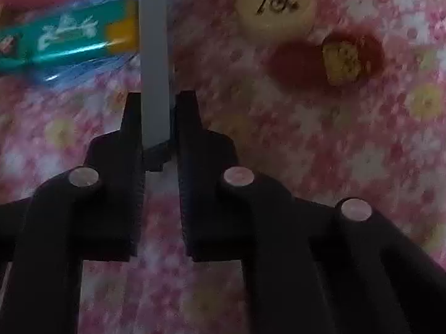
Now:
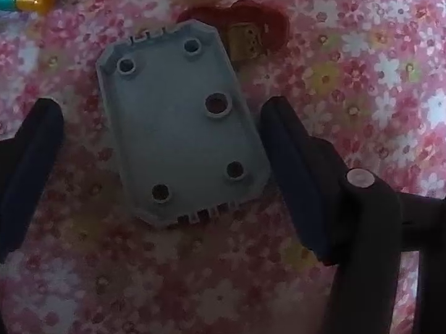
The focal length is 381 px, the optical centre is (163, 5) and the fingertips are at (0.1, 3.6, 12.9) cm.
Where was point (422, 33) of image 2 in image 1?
out of view
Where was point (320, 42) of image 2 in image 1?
[416, 64]
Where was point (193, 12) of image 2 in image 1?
[281, 52]
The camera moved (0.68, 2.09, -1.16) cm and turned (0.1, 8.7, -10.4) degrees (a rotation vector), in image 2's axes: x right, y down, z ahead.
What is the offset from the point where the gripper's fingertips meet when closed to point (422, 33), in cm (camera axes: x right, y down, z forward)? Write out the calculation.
In image 1: out of view, so can't triangulate
Depth by eye ≈ 12.9 cm
Right of the camera ≈ 10.5 cm
Down from the camera ≈ 1.1 cm
Offset = (right, down, depth) - fingertips = (10.5, 1.1, 12.9) - (0.1, 3.6, 12.9) = (10.4, -2.5, 0.0) cm
Between the fingers? no
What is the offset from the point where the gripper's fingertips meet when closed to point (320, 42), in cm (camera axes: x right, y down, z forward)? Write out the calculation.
In image 1: (416, 64)
Lens distortion: too large to triangulate
Depth by eye ≈ 13.4 cm
Right of the camera ≈ 5.9 cm
Down from the camera ≈ 1.4 cm
Offset = (right, down, depth) - fingertips = (5.9, 1.4, 13.4) - (0.1, 3.6, 12.9) = (5.8, -2.2, 0.5) cm
Between the fingers? no
